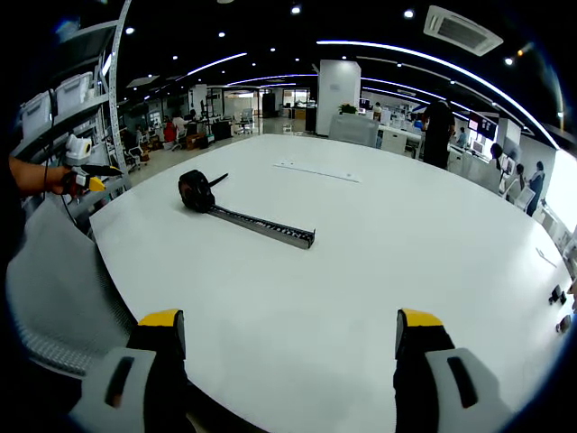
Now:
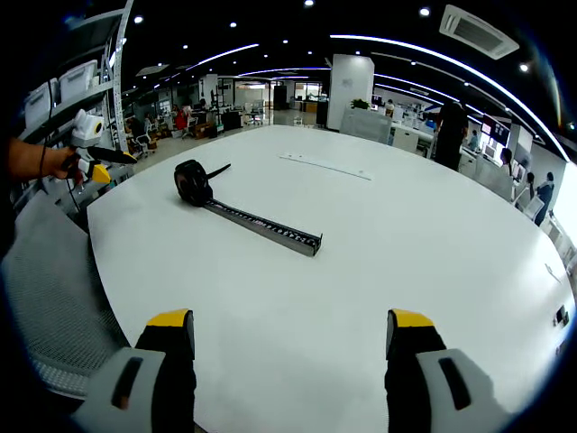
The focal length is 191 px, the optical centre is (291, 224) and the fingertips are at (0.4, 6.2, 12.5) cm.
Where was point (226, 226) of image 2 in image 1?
[229, 229]
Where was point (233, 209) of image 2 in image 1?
[235, 213]
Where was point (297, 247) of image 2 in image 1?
[294, 242]
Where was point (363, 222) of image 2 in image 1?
[353, 219]
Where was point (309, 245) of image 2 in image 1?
[304, 239]
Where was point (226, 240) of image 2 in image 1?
[231, 240]
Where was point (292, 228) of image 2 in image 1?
[289, 226]
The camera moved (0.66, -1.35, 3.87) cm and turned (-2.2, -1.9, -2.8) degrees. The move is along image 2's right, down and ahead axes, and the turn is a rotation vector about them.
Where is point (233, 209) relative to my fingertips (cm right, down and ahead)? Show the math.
Same point in image 1: (235, 213)
Lens distortion: small
With the camera's turn undone = (235, 213) rotated by (2.2, 1.9, 2.8) degrees = (242, 203)
Disparity in x = 242 - 233 = 9 px, too small to triangulate
Depth ≈ 33.0 cm
Right of the camera ≈ -10.4 cm
Down from the camera ≈ -2.6 cm
Offset = (right, down, depth) - fingertips = (-10.4, -2.6, 33.0) - (0.4, 6.2, 12.5) = (-10.8, -8.8, 20.5) cm
Is that point where the fingertips would close? no
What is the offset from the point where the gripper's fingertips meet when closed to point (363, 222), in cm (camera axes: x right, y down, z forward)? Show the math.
Same point in image 1: (353, 219)
Lens distortion: small
With the camera's turn undone = (353, 219) rotated by (2.2, 1.9, 2.8) degrees = (361, 215)
Disparity in y = 215 - 222 = -7 px, too small to triangulate
Depth ≈ 32.4 cm
Right of the camera ≈ 13.0 cm
Down from the camera ≈ -0.3 cm
Offset = (right, down, depth) - fingertips = (13.0, -0.3, 32.4) - (0.4, 6.2, 12.5) = (12.6, -6.5, 19.9) cm
Is that point where the fingertips would close? no
